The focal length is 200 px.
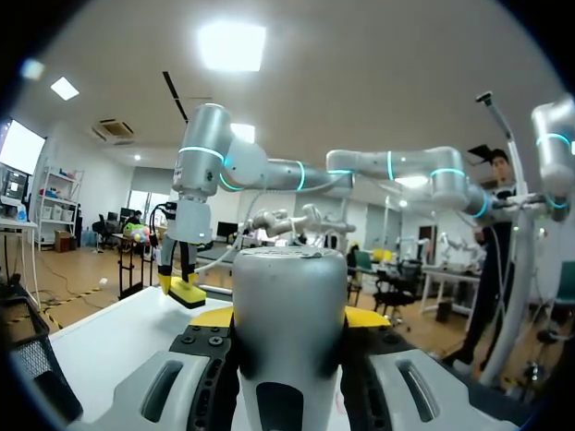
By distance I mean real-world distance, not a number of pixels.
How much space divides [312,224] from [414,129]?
6.825 ft

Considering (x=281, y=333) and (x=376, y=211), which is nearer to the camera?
(x=281, y=333)

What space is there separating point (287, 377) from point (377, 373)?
0.127 ft

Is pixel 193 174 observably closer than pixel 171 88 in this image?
Yes

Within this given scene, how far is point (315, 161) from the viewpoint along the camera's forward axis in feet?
12.754

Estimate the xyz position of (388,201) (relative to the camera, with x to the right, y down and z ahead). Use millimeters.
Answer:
(2697, -394, 4739)

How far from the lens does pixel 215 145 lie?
344 mm

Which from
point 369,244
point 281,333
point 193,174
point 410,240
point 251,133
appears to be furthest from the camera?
point 369,244

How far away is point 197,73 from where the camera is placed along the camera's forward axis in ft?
5.325

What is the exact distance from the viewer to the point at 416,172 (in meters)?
0.515

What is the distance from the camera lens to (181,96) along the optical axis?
2012mm

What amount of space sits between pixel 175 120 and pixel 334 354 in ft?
11.713

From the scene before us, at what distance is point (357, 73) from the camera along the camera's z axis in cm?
151.4

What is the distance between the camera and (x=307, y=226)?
164.7 centimetres

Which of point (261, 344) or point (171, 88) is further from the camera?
point (171, 88)

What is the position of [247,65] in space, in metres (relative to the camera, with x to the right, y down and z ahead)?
(-0.416, -1.532, 1.521)

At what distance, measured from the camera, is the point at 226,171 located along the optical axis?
389 mm

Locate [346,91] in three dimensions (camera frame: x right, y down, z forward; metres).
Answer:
(0.653, -1.423, 1.839)

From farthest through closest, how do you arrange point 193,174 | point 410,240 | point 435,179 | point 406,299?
1. point 410,240
2. point 406,299
3. point 435,179
4. point 193,174

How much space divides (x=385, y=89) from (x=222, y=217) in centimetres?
415.0

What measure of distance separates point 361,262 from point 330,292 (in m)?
2.549

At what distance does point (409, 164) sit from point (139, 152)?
5.316 meters

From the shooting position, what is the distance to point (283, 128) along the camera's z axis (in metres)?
2.862
